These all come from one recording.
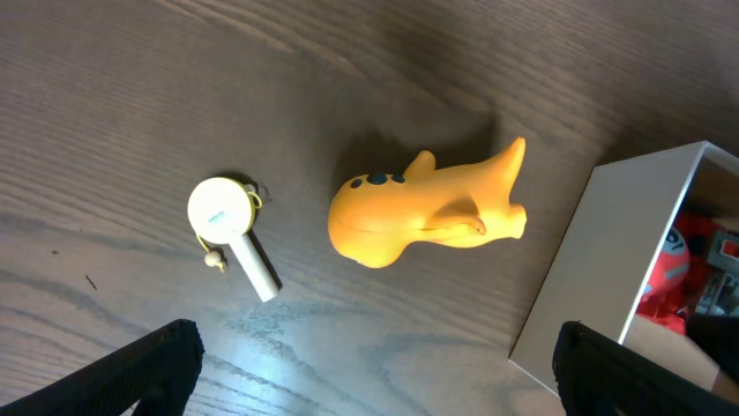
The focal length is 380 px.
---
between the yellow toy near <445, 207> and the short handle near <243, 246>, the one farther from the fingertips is the short handle.
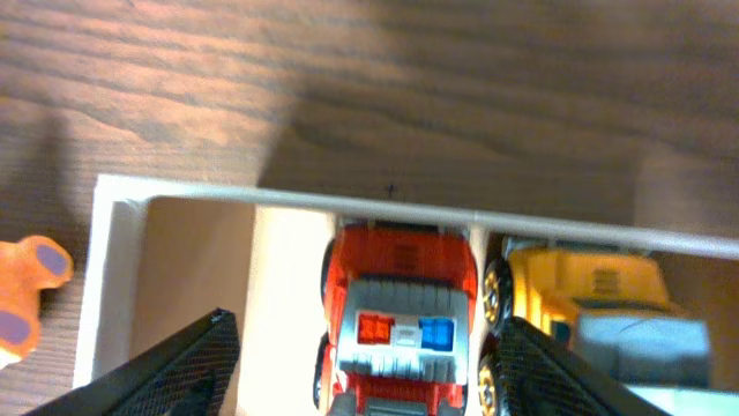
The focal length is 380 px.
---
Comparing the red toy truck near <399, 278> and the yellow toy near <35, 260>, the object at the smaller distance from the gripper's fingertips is the red toy truck.
